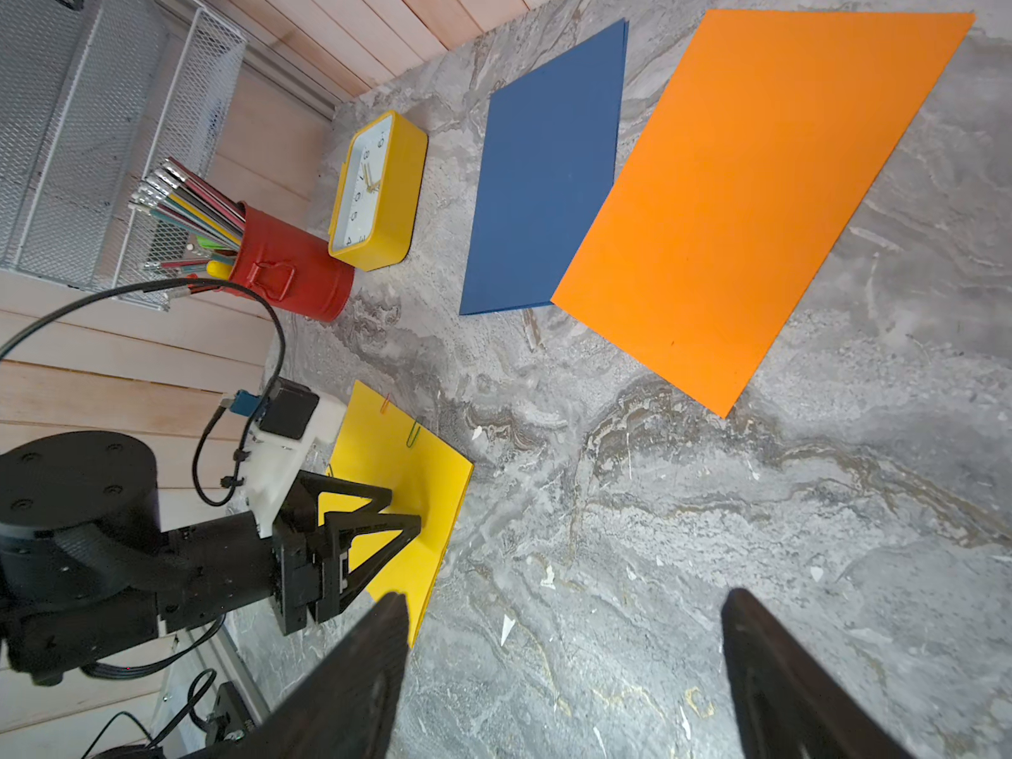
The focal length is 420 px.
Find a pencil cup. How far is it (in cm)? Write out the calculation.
Location: (286, 267)
Endpoints: (273, 305), (306, 232)
Size in the image = sqrt((306 - 273)**2 + (305 - 232)**2) = 80 px
Actual size ~ 8.5 cm
Depth = focal length * actual size / size in the image = 420 * 8.5 / 80 = 44.6 cm
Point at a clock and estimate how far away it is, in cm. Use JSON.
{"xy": [384, 167], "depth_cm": 43.7}
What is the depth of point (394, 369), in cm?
43.3
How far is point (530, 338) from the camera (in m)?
0.331
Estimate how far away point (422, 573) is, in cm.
35.3
